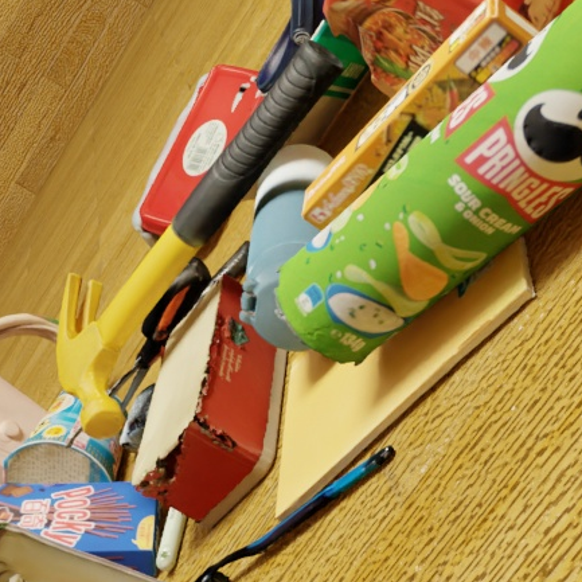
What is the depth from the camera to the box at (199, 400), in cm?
84.1
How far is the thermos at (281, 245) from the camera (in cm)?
81.5
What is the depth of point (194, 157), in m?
1.192
